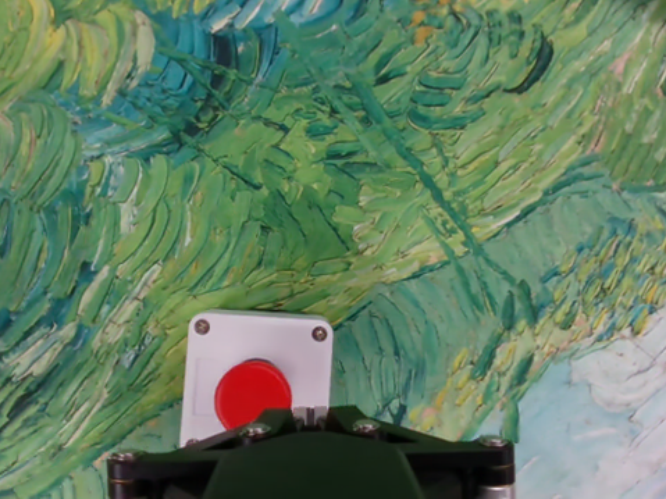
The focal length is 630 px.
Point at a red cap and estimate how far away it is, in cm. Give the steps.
Pixel: (252, 392)
Edges: (216, 403), (285, 378)
Size in the image = √((285 - 216)² + (403 - 378)²) = 73 px
Physical size ≈ 3.3 cm
Depth = focal length · physical size / size in the image = 630 · 3.3 / 73 = 28.5 cm
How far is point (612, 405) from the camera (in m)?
0.381
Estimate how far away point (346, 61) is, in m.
0.382
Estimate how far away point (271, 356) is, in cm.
31.0
